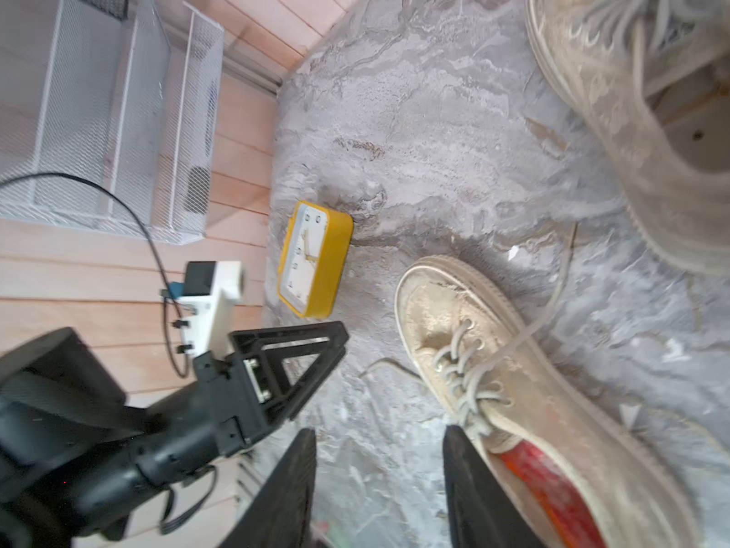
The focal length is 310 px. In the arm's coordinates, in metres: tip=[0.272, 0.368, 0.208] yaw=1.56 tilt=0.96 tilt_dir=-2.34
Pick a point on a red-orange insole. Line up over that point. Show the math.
Red-orange insole: pixel (529, 463)
Spot straight below the gripper: (570, 371)
Error right in the picture ≈ -0.020 m
Error up in the picture ≈ -0.057 m
Picture right, in the arm's axes = (cos(yaw), sin(yaw)) = (cos(1.56), sin(1.56)) = (0.011, 1.000)
Picture up, in the arm's axes = (-sin(yaw), cos(yaw)) = (-1.000, 0.011)
Move = error right × picture right + error up × picture up = -0.020 × (0.011, 1.000) + (-0.057) × (-1.000, 0.011) = (0.057, -0.021) m
Target = tip + move = (0.272, 0.368) + (0.057, -0.021) = (0.329, 0.347) m
Length of the move = √(0.057² + (-0.021)²) = 0.061 m
Lined up to begin with (within 0.02 m)? 0.061 ≥ 0.02, so no
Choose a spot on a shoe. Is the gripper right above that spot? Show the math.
Shoe: pixel (711, 118)
Spot straight below the gripper: (570, 371)
Error right in the picture ≈ 0.085 m
Error up in the picture ≈ 0.143 m
Picture right, in the arm's axes = (cos(yaw), sin(yaw)) = (cos(1.56), sin(1.56)) = (0.011, 1.000)
Picture up, in the arm's axes = (-sin(yaw), cos(yaw)) = (-1.000, 0.011)
Move = error right × picture right + error up × picture up = 0.085 × (0.011, 1.000) + 0.143 × (-1.000, 0.011) = (-0.142, 0.087) m
Target = tip + move = (0.272, 0.368) + (-0.142, 0.087) = (0.130, 0.455) m
Length of the move = √((-0.142)² + 0.087²) = 0.167 m
Lined up (within 0.02 m)? 0.167 ≥ 0.02, so no
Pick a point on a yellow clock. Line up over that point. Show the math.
Yellow clock: pixel (319, 229)
Spot straight below the gripper: (570, 371)
Error right in the picture ≈ -0.302 m
Error up in the picture ≈ 0.152 m
Picture right, in the arm's axes = (cos(yaw), sin(yaw)) = (cos(1.56), sin(1.56)) = (0.011, 1.000)
Picture up, in the arm's axes = (-sin(yaw), cos(yaw)) = (-1.000, 0.011)
Move = error right × picture right + error up × picture up = -0.302 × (0.011, 1.000) + 0.152 × (-1.000, 0.011) = (-0.155, -0.300) m
Target = tip + move = (0.272, 0.368) + (-0.155, -0.300) = (0.117, 0.068) m
Length of the move = √((-0.155)² + (-0.300)²) = 0.338 m
Lined up to begin with (within 0.02 m)? 0.338 ≥ 0.02, so no
